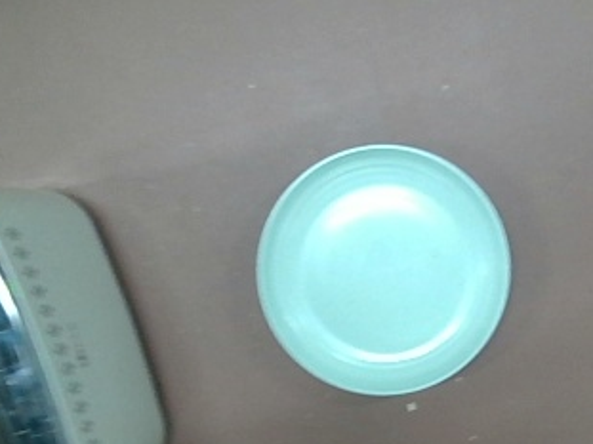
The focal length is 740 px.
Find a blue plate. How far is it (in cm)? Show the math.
Position in the image: (382, 248)
Endpoints: (258, 269), (510, 269)
Span in the image = 510 - 258 = 252 px
Real span ≈ 20.0 cm
Distance = focal length * real span / span in the image = 740 * 20.0 / 252 = 58.7 cm
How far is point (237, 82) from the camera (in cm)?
59.5
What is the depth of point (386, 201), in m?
0.591
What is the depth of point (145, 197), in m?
0.607
